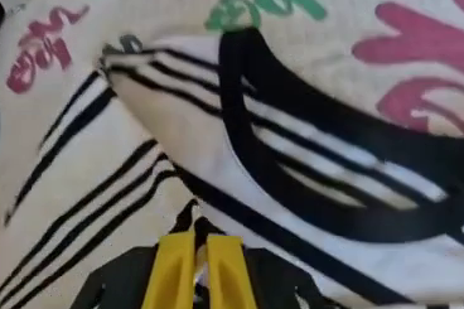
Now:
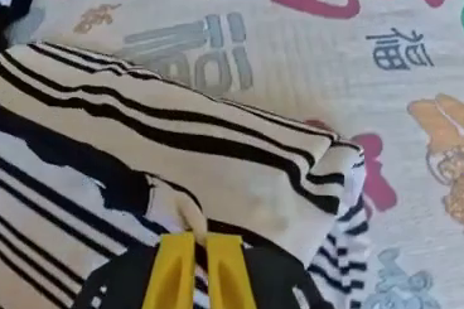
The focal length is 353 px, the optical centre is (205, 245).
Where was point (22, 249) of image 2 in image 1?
out of view
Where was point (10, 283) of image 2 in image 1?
out of view
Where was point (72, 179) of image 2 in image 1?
out of view
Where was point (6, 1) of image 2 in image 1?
out of view
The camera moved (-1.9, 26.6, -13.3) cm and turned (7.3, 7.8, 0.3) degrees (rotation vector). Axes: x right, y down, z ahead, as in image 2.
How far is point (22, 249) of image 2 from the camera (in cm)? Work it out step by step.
In image 1: out of view, so can't triangulate
Estimated depth ≈ 32.9 cm
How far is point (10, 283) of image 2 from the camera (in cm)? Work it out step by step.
In image 1: out of view, so can't triangulate
Estimated depth ≈ 32.4 cm
